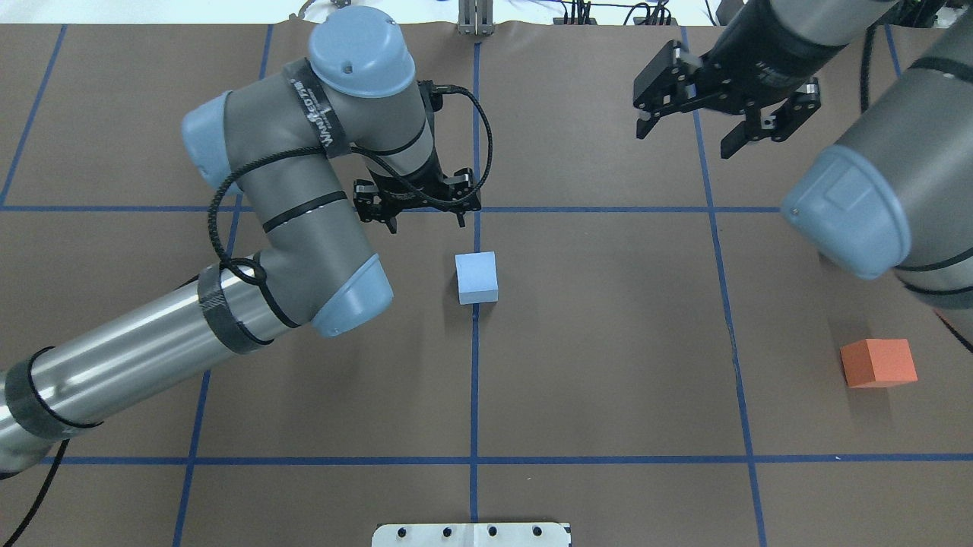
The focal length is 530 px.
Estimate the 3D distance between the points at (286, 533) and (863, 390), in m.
0.85
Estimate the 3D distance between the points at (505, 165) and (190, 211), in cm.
53.8
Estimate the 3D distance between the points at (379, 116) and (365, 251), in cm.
11.5
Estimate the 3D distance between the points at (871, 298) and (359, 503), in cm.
84.8
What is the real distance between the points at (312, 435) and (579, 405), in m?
0.39
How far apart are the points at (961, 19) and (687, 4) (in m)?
1.05
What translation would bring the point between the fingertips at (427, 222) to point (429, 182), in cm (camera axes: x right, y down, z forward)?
1.9, -3.0, -14.0
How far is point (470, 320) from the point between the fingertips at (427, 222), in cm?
18.9
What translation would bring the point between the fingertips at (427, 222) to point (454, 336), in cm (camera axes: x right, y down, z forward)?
2.9, 16.6, 10.7
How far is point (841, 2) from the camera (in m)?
0.33
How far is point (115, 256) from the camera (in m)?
0.85
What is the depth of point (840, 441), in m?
0.78
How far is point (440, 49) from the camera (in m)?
1.02
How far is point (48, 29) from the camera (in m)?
1.02
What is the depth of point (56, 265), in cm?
85.1
